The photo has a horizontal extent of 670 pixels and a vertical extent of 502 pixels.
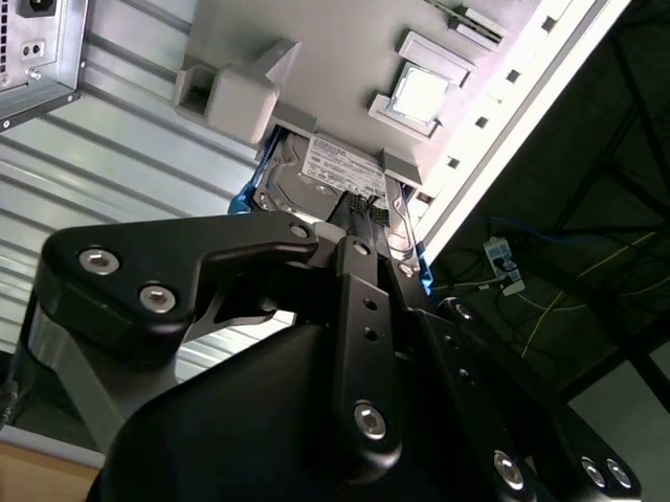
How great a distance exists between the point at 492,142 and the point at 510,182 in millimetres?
978

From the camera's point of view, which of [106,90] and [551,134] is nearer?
[106,90]

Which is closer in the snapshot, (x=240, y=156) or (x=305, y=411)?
(x=305, y=411)

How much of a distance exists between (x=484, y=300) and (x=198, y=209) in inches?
50.42

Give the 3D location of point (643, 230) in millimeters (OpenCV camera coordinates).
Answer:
(728, -43, 962)

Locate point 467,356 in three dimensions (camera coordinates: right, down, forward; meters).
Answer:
(0.030, 0.024, 0.092)

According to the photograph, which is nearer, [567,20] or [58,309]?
[58,309]

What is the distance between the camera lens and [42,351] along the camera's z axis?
2.96 inches

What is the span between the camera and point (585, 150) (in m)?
1.165

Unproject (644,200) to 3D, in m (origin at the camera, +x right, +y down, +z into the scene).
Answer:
(0.761, -0.119, 1.002)

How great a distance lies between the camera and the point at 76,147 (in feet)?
1.190

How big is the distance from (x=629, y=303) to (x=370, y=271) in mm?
1683

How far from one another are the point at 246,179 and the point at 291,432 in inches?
12.97

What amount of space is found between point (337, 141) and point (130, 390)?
0.968 ft

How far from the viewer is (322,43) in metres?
0.303

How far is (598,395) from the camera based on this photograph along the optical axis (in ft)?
5.138

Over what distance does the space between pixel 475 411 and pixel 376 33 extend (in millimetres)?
289

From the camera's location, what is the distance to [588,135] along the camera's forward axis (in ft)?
3.752

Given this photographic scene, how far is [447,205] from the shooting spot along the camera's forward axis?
0.383 meters

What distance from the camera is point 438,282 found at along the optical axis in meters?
1.447

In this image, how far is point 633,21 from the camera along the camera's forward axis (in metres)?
1.005

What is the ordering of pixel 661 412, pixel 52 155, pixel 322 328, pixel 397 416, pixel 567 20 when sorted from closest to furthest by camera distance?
pixel 397 416
pixel 322 328
pixel 567 20
pixel 52 155
pixel 661 412

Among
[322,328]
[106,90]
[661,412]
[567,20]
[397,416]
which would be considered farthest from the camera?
[661,412]
